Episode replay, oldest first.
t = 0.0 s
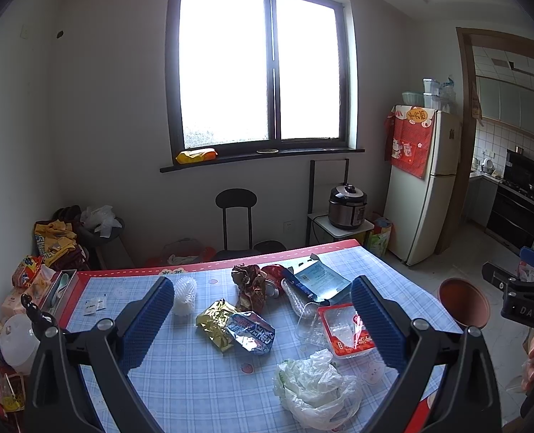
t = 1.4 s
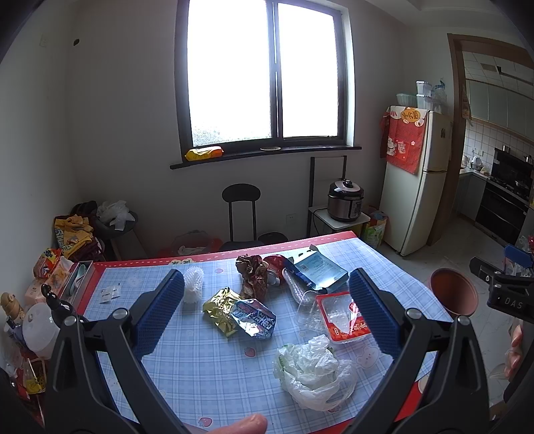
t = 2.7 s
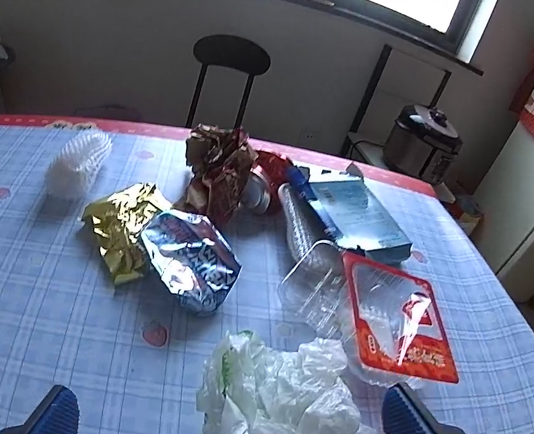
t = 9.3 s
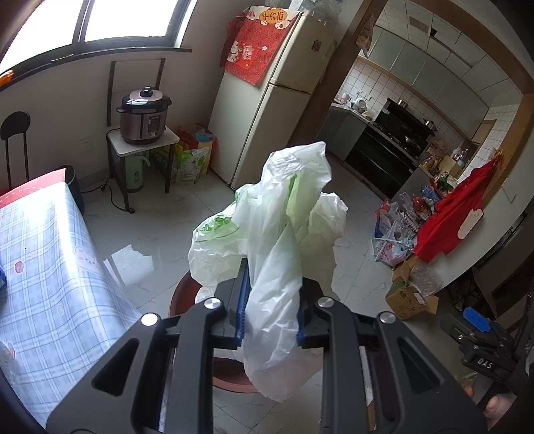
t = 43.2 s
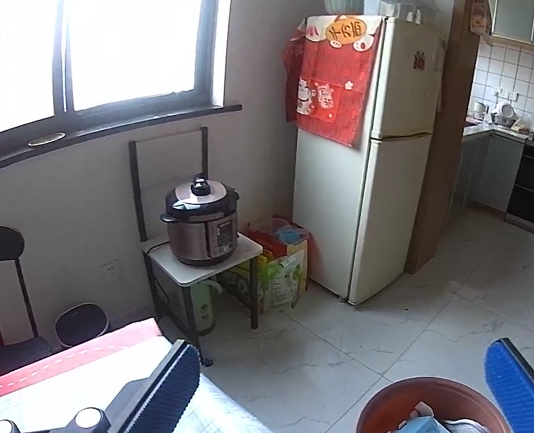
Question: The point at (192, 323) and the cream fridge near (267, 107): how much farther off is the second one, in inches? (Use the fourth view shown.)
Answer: 41.2 inches

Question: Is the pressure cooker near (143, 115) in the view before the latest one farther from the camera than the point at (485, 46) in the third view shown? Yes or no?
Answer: no

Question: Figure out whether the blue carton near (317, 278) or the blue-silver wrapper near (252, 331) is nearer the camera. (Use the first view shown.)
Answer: the blue-silver wrapper

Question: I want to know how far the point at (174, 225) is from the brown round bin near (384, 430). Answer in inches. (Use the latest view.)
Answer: 38.3 inches

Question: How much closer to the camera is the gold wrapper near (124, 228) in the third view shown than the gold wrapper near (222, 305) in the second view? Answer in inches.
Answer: 3.9 inches

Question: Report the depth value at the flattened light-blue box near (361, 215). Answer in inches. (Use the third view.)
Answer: 20.3 inches

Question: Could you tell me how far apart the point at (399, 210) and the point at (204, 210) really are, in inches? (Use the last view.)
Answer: 37.5 inches

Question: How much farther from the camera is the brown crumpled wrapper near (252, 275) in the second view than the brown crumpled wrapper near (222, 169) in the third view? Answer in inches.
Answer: 3.7 inches

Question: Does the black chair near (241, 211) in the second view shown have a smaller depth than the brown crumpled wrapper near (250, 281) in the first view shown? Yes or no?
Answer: no

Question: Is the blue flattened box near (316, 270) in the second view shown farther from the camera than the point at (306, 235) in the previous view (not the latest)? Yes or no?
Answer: yes

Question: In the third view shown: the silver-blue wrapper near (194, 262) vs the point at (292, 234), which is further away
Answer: the point at (292, 234)

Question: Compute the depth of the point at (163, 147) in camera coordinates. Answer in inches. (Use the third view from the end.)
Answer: 22.9 inches

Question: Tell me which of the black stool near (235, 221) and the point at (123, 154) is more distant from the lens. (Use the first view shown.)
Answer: the black stool near (235, 221)

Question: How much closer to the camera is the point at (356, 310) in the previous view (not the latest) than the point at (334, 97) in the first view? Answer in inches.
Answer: 15.2 inches

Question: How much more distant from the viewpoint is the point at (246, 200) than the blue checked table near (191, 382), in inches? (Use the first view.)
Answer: 37.0 inches

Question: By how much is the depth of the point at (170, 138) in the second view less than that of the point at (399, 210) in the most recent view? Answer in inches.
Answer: 19.6 inches

